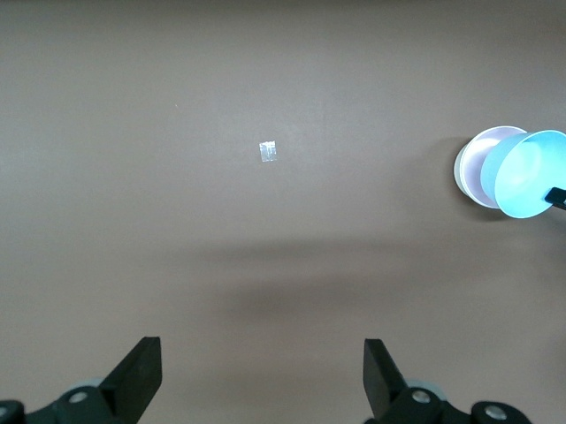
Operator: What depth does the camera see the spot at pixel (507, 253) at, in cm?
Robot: 54.8 centimetres
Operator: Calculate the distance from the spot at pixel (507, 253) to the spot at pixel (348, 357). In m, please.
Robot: 0.308 metres
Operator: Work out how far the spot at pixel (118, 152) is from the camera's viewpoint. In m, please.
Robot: 0.544 metres
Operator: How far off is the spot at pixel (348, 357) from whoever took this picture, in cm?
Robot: 56.6 centimetres
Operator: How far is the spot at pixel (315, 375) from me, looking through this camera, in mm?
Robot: 570 millimetres
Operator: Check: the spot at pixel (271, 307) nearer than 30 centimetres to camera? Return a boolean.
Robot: false
